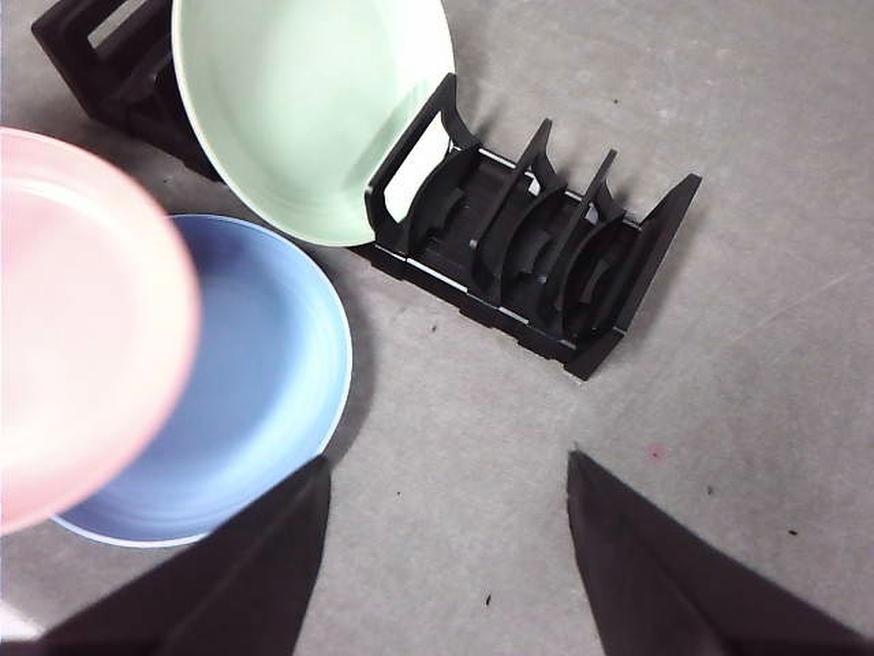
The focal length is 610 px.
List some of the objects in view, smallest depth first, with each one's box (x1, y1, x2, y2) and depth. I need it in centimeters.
pink plate: [0, 128, 199, 533], 32.8 cm
green plate: [172, 0, 455, 246], 37.3 cm
blue plate: [56, 215, 352, 547], 37.3 cm
black dish rack: [33, 0, 701, 379], 39.0 cm

